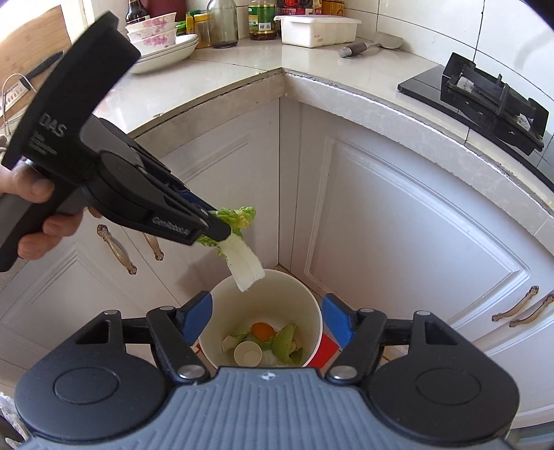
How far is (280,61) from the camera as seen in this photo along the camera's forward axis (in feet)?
1.22

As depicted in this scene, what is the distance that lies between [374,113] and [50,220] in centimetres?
36.8

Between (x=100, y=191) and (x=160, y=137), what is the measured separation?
0.21 m

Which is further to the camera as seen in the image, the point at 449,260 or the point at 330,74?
the point at 449,260

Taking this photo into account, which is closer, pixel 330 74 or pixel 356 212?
pixel 330 74

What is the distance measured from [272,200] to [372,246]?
28.6 centimetres

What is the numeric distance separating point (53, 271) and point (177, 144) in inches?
10.81

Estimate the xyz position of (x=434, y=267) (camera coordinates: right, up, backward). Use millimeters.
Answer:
(325, -56, -429)

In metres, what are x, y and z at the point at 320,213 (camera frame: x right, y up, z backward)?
(0.125, 0.060, -0.616)

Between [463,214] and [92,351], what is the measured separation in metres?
0.45

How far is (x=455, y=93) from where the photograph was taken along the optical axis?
310 mm

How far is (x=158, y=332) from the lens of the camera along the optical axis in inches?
2.88

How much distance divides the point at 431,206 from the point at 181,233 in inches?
15.37

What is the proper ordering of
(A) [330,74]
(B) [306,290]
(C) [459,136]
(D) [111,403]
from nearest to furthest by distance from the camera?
(D) [111,403], (C) [459,136], (A) [330,74], (B) [306,290]

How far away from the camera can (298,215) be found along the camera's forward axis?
68.6cm

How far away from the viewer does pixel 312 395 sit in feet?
0.15

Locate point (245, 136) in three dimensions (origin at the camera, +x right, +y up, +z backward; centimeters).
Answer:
(-4.4, 19.4, -46.3)

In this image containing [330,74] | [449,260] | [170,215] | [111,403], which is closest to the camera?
[111,403]

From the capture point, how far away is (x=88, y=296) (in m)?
0.37

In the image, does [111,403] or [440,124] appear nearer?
[111,403]

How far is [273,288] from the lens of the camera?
0.59 m

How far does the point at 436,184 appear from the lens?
333mm

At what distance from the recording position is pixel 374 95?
0.28 metres
